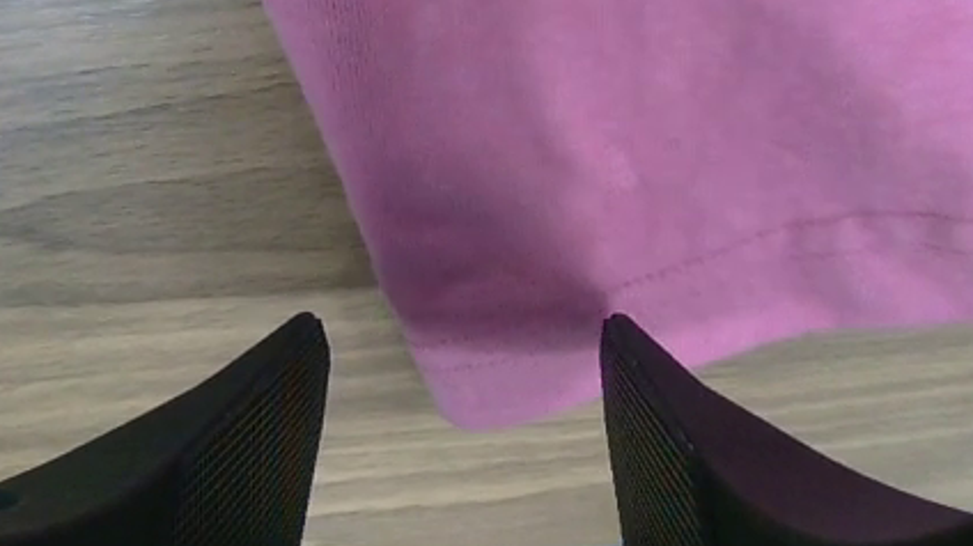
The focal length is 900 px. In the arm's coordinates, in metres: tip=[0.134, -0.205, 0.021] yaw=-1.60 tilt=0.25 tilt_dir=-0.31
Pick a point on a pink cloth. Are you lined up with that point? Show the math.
Pink cloth: at (735, 5)
Where the gripper would land: (459, 307)
Error right in the picture ≈ 0.039 m
Error up in the picture ≈ 0.052 m
Picture right, in the arm's axes = (cos(yaw), sin(yaw)) = (cos(-1.60), sin(-1.60)) = (-0.029, -1.000)
Picture up, in the arm's axes = (-sin(yaw), cos(yaw)) = (1.000, -0.029)
Move = error right * picture right + error up * picture up = 0.039 * (-0.029, -1.000) + 0.052 * (1.000, -0.029) = (0.051, -0.041) m
New position = tip + move = (0.134, -0.205) + (0.051, -0.041) = (0.185, -0.246) m
Distance to move = sqrt(0.051^2 + (-0.041)^2) = 0.065 m
Lined up (within 0.02 m)? 0.065 >= 0.02, so no
